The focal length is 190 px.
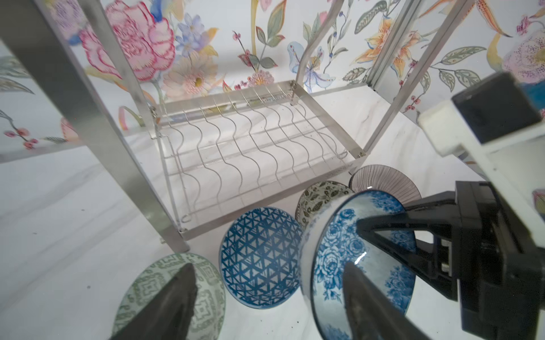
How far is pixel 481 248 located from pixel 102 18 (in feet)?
1.372

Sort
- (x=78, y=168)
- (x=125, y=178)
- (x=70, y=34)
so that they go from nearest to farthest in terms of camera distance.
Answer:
(x=125, y=178), (x=70, y=34), (x=78, y=168)

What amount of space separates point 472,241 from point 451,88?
2.112ft

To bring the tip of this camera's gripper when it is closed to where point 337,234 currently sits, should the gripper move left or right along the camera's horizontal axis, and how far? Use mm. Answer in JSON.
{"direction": "right", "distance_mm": 68}

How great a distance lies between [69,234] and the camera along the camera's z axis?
0.304 m

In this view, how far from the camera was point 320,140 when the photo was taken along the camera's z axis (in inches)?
19.64

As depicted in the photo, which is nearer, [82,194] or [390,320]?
[390,320]

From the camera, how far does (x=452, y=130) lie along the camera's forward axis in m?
0.120

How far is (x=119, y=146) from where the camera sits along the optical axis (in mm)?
140

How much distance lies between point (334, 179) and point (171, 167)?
351mm

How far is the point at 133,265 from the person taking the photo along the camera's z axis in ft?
0.944

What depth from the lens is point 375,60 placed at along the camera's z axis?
0.704m

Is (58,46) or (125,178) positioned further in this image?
(125,178)

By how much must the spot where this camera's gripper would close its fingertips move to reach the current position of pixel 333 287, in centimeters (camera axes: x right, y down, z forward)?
(6.0, 5.5, 8.2)

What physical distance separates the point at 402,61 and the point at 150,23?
2.451ft

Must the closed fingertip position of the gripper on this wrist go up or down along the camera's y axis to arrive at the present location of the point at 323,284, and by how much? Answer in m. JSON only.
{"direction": "down", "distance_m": 0.049}

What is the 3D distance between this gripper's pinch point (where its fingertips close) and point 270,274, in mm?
209

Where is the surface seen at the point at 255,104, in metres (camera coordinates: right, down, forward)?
(-0.040, -0.154, 0.524)

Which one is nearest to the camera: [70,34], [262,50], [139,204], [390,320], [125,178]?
[390,320]

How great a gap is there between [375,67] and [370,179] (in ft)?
1.761

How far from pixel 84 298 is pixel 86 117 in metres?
0.279

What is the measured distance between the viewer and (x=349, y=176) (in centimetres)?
44.0

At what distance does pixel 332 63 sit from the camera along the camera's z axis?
640mm

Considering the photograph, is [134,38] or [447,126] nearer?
[447,126]

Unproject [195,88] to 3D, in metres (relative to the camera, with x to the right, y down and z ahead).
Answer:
(-0.189, -0.182, 0.488)

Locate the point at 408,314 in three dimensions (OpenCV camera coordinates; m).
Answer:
(0.212, 0.215, 0.293)

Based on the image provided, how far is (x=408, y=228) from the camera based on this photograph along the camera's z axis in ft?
0.516
